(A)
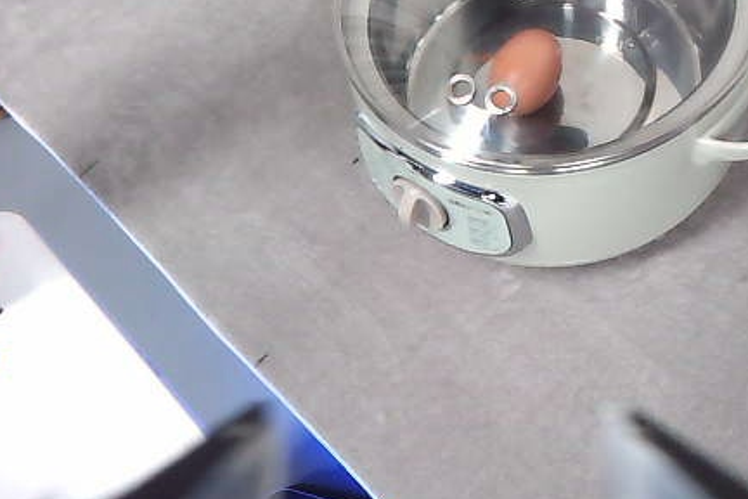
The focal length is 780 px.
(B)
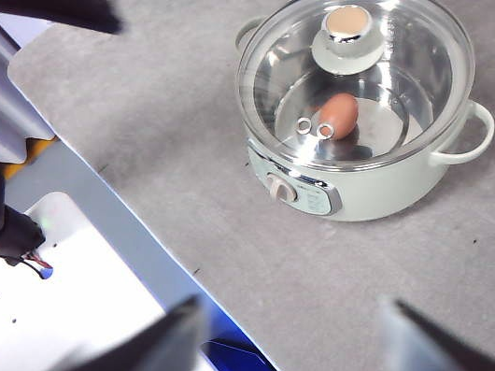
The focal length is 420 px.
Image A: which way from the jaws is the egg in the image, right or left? right
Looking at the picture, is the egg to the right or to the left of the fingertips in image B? right
